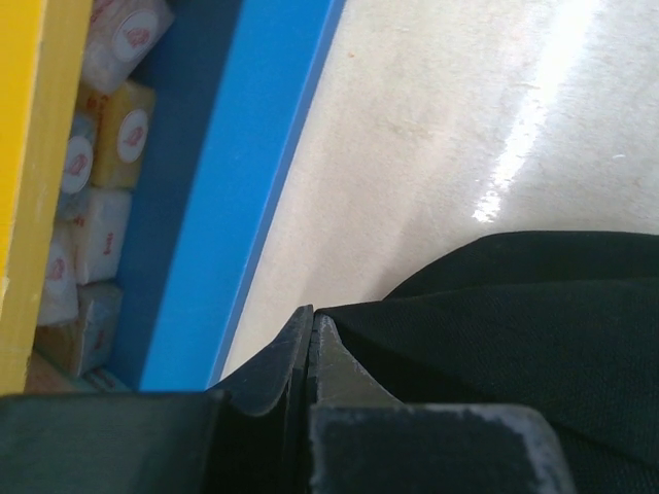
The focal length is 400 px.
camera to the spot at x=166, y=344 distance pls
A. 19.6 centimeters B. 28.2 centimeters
B
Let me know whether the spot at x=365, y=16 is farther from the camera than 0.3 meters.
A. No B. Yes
A
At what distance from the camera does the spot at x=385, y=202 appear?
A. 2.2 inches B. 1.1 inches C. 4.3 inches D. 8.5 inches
D
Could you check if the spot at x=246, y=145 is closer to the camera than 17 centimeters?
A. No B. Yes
A
